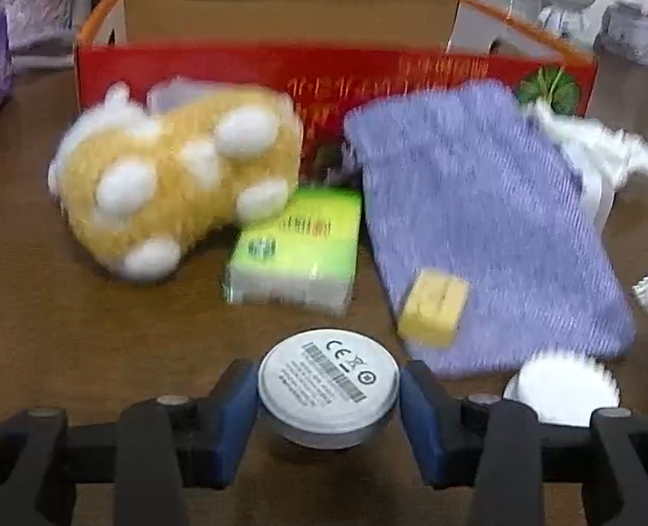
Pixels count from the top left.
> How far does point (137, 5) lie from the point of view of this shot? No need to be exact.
479 mm
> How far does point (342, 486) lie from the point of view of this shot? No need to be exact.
172 mm
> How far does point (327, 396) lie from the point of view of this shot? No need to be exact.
139 mm
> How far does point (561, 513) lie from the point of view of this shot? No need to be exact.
163 mm
